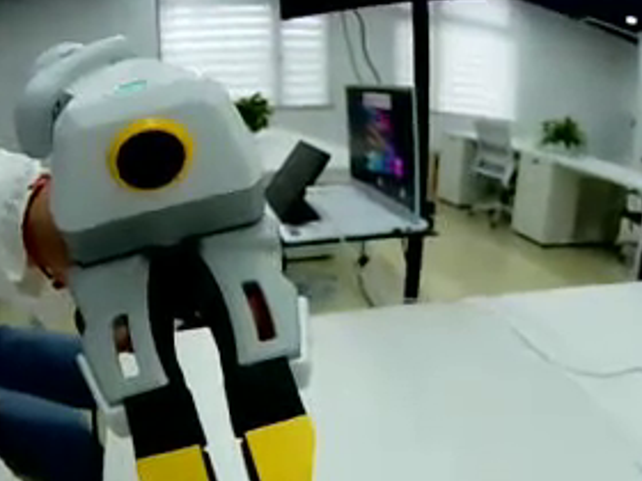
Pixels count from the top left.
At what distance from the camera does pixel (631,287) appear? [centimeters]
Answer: 96.8 cm.
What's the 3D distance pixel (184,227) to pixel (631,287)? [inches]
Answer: 43.9 in.
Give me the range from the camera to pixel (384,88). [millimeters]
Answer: 897 mm.
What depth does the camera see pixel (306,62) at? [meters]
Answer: 4.508 m.
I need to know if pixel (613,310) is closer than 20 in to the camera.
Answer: No.
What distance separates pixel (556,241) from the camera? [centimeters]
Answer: 381.7 cm.
